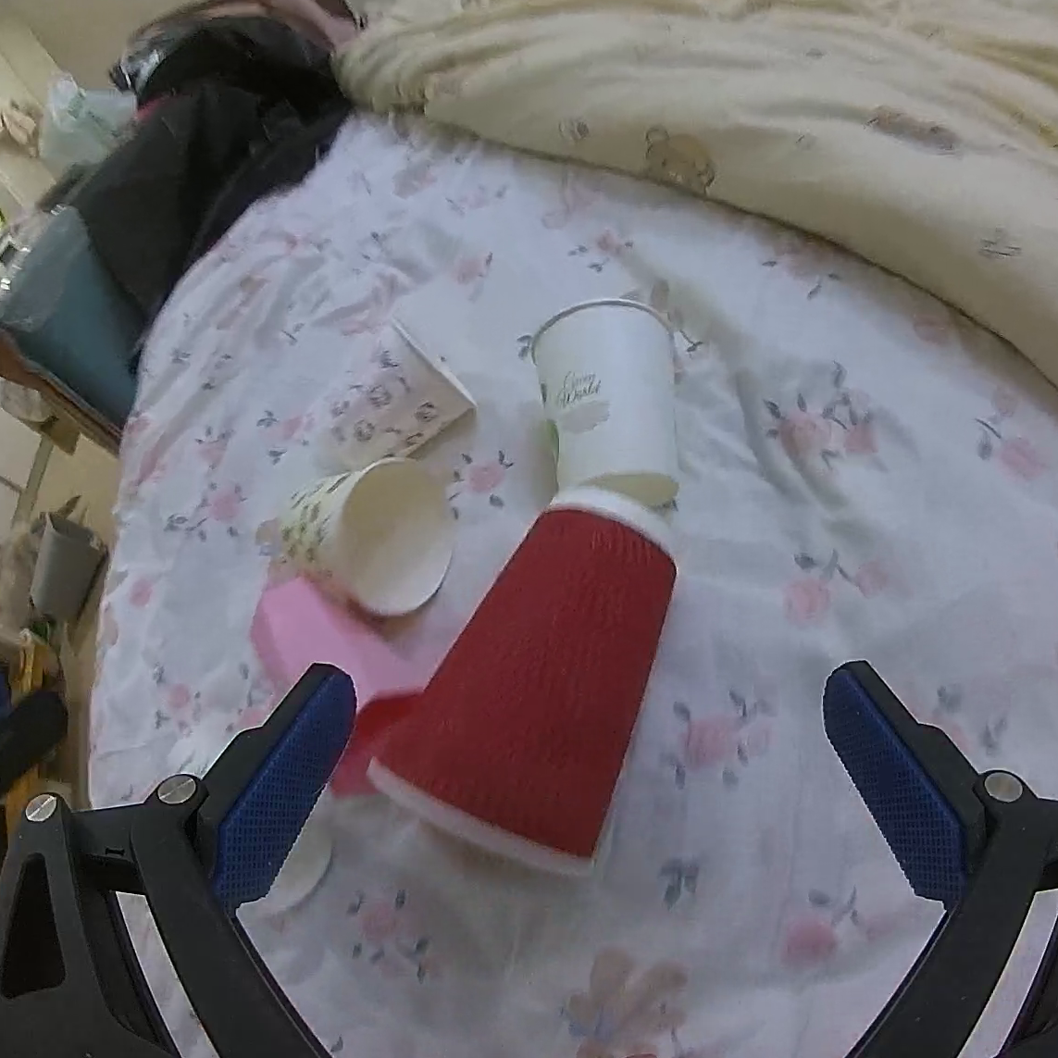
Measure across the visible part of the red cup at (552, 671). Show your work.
Physical span: about 6.7 cm
Endpoints: (458, 638), (641, 703)
Span in the image = sqrt((641 - 458)^2 + (703 - 638)^2) = 194 px
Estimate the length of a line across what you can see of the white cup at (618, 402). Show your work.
Physical span: about 5.7 cm
Endpoints: (544, 406), (673, 400)
Span in the image = sqrt((673 - 544)^2 + (406 - 400)^2) = 129 px
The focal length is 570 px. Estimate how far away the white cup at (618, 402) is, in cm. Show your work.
Distance = focal length * physical span / span in the image = 570 * 5.7 / 129 = 25.2 cm
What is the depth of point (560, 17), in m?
0.412
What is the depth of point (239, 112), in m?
0.625
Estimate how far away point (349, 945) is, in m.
0.199
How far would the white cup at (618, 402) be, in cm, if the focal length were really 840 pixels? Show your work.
Distance = focal length * physical span / span in the image = 840 * 5.7 / 129 = 37.1 cm
